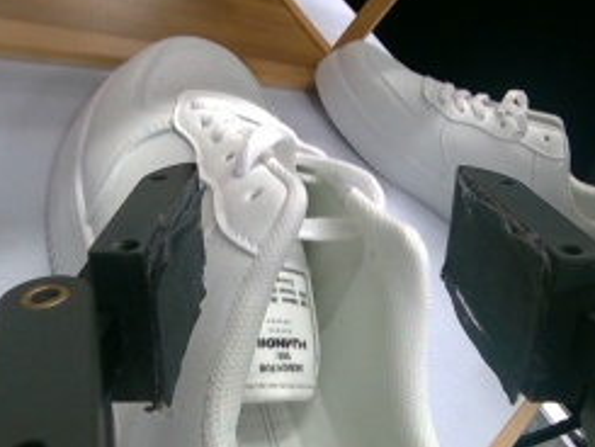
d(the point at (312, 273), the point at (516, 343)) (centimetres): 12.0
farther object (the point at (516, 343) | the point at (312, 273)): point at (312, 273)
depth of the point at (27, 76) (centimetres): 26.0
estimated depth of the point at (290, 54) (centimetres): 46.2
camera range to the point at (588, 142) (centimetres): 113.3
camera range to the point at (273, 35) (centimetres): 46.7
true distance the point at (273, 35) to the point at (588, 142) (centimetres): 93.1
